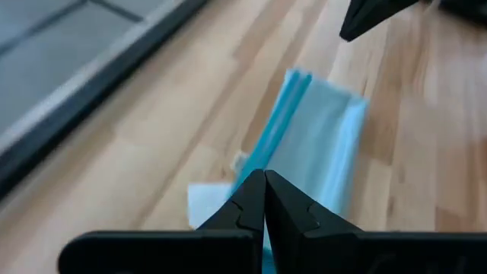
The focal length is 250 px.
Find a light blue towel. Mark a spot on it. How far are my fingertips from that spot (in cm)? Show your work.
Where the fingertips would meet: pixel (268, 182), depth ~ 11.0 cm
Light blue towel: pixel (307, 145), depth ~ 22.7 cm
Ahead = object depth - fingertip depth = 22.7 - 11.0 = 11.7 cm
Right of the fingertips ~ 4.7 cm
Down from the fingertips ~ -1.3 cm
Total distance = sqrt(ahead**2 + right**2 + down**2) = sqrt(11.7**2 + 4.7**2 + (-1.3)**2) = 12.7 cm
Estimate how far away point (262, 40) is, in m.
0.29
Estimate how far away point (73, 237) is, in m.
0.17
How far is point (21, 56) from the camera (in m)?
1.24
